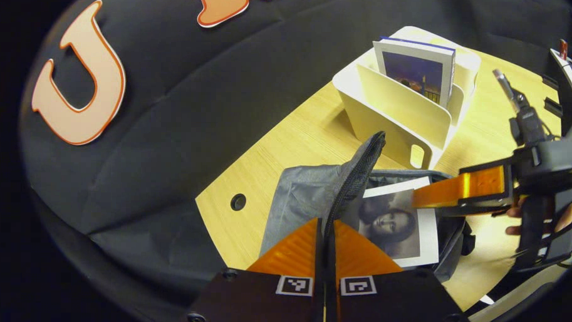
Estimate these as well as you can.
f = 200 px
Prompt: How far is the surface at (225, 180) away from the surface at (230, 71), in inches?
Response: roughly 15.1 in

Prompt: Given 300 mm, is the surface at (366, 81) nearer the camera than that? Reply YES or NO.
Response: NO.

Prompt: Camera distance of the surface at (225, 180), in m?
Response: About 0.640 m from the camera.

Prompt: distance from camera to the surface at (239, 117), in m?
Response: 0.555 m or so.

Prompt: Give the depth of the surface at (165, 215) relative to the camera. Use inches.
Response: 23.7 in or so.

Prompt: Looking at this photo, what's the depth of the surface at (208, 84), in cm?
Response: Roughly 42.5 cm from the viewpoint.

